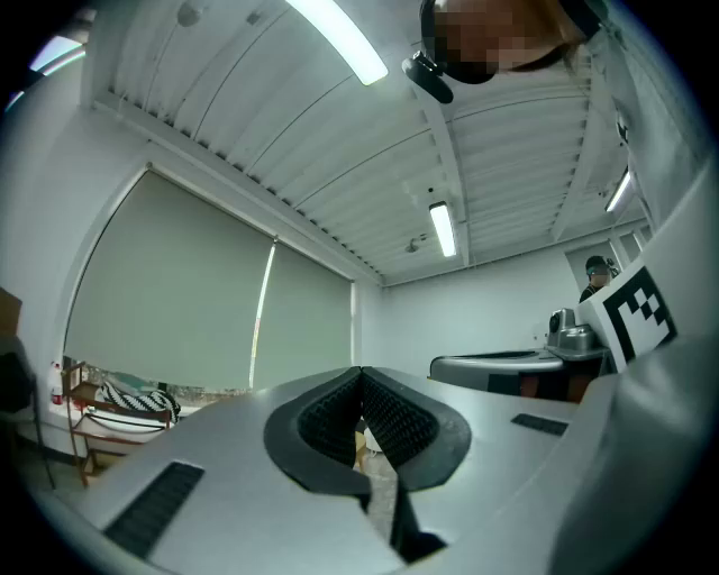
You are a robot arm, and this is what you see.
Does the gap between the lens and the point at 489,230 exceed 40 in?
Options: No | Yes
Yes

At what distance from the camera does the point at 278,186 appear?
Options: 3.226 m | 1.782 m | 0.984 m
1.782 m

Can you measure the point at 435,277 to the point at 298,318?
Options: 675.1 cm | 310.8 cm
310.8 cm

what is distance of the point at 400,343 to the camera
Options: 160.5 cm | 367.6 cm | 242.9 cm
367.6 cm

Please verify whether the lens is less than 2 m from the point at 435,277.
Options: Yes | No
No

